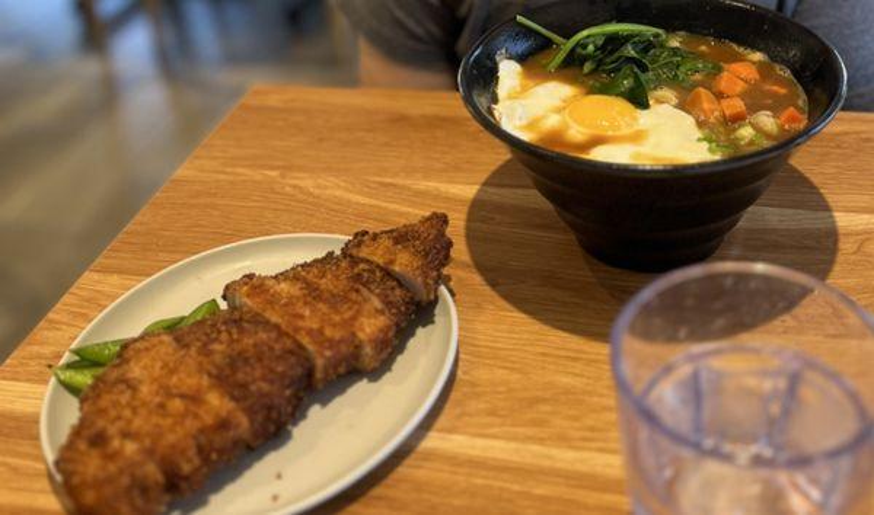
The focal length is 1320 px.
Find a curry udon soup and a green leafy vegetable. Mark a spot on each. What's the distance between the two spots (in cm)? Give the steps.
Curry udon soup: at (647, 98), depth ≈ 64.7 cm
Green leafy vegetable: at (627, 58), depth ≈ 67.0 cm
Offset in the image plane ≈ 2.4 cm
Depth offset = 67.0 - 64.7 = 2.3 cm
Distance = √(offset in the image plane² + depth offset²) = √(2.4² + 2.3²) = 3.3 cm
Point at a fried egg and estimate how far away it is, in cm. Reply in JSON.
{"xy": [595, 121], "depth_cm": 63.4}
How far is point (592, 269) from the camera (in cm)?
64.8
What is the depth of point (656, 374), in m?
0.517
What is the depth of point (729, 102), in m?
0.642
